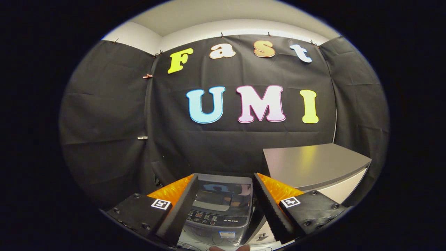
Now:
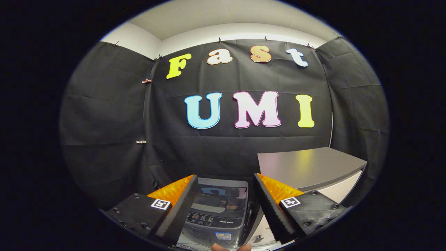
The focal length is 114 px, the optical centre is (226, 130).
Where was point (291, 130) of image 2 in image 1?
[295, 125]
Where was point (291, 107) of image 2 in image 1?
[295, 102]
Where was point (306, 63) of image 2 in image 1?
[310, 59]
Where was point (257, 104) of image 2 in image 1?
[261, 98]
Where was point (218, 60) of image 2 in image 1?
[221, 55]
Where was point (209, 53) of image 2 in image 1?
[212, 48]
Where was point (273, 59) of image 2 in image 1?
[277, 54]
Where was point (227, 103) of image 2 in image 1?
[231, 97]
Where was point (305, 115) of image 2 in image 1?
[309, 111]
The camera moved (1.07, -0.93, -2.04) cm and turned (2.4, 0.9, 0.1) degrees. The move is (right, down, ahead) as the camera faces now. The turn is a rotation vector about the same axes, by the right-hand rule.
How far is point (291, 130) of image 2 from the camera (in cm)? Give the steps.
Same point in image 1: (295, 125)
Lens distortion: too large to triangulate
Estimated depth ≈ 77.5 cm
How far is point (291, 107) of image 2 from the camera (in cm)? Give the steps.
Same point in image 1: (295, 102)
Lens distortion: too large to triangulate
Estimated depth ≈ 76.7 cm
